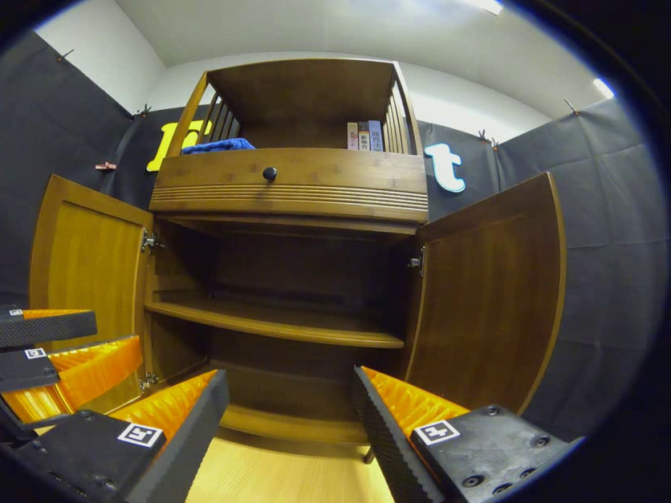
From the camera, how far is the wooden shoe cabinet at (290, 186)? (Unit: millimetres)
448 millimetres
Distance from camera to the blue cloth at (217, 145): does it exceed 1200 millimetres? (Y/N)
N
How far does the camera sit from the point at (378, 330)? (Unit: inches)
20.3 inches
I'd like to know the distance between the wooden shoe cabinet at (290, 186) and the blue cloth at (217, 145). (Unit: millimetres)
252 millimetres
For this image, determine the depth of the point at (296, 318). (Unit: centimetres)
56.9 centimetres
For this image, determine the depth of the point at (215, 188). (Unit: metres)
0.445 metres
